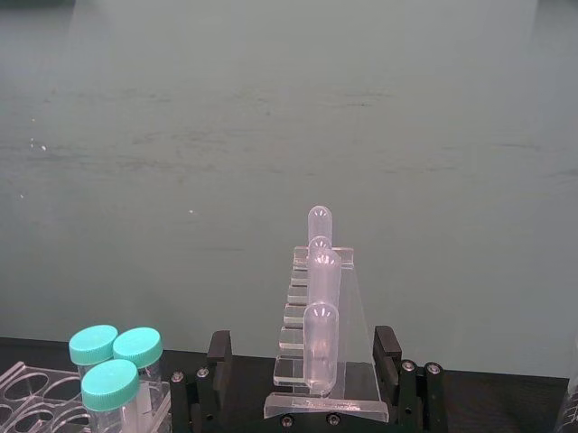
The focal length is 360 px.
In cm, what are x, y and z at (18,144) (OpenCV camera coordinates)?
(-58.5, -15.9, 76.6)

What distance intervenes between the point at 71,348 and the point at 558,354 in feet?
3.13

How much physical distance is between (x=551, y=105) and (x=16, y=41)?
3.316ft

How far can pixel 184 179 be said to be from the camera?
2.459ft

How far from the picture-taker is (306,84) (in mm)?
655

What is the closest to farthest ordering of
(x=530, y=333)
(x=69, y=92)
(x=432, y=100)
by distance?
(x=432, y=100)
(x=69, y=92)
(x=530, y=333)

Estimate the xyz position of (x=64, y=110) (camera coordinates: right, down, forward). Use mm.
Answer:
(-461, -222, 730)

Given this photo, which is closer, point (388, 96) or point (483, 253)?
point (388, 96)

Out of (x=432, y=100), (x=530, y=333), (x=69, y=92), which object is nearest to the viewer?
(x=432, y=100)

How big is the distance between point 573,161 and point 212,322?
824mm

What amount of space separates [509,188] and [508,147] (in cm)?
8.1

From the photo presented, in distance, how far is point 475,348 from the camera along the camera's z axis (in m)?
0.81

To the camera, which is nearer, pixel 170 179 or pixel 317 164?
pixel 317 164

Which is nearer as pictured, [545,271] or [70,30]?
[70,30]

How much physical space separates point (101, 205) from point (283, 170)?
1.376ft

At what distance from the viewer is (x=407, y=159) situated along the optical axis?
26.69 inches

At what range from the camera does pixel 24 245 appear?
0.85 metres

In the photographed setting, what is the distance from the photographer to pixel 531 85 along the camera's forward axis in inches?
24.07

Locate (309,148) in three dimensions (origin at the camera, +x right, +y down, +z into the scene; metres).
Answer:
(0.043, -0.135, 0.695)

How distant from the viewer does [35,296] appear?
0.90 m

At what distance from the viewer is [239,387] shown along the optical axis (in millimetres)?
380

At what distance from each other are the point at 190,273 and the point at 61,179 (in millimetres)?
351

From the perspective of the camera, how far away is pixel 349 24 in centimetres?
61.4
